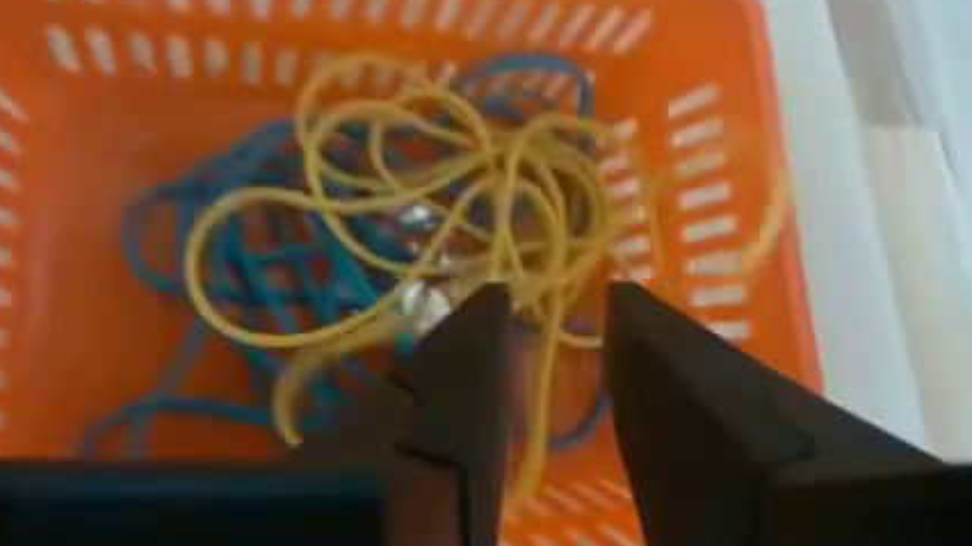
In the pointing direction, the distance still to close between the jaws and the basket @ (83, 21) is 4.1 cm.
Measured sideways from the fingers, the position of the basket @ (83, 21) is 8.5 cm to the left.
